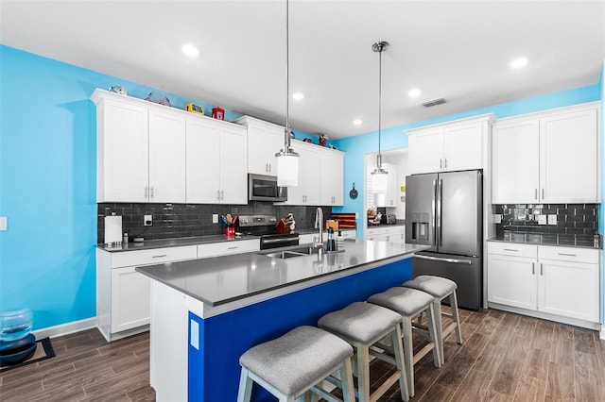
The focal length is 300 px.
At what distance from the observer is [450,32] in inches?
94.8

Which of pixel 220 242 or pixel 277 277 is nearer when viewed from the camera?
pixel 277 277

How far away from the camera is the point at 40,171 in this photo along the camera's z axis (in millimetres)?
2838

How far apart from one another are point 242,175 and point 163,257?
1567 mm

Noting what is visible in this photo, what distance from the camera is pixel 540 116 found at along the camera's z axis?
3609 millimetres

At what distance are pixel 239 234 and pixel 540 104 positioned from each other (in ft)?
14.1

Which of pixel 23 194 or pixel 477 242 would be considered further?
pixel 477 242

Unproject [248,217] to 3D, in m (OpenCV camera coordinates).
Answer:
(-0.83, 0.25, 4.52)

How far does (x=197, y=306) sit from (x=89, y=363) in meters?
1.78

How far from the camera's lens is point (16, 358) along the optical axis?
7.76ft

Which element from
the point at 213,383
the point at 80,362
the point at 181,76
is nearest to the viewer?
the point at 213,383

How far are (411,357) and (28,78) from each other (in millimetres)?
4081

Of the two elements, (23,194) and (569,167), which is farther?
(569,167)

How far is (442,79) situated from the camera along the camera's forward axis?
3.30 metres

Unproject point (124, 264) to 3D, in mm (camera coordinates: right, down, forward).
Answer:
(-1706, 611, 2834)

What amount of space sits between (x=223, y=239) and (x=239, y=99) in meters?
1.85

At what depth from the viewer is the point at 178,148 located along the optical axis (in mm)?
3496

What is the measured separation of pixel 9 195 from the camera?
8.78ft

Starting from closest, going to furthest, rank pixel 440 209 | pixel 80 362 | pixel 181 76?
pixel 80 362
pixel 181 76
pixel 440 209

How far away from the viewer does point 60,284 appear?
2.94 m

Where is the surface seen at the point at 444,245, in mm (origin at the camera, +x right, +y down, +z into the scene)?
(1913, 604, 3979)

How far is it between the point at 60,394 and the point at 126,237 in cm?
154

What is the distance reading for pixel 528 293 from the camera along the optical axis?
11.4 feet
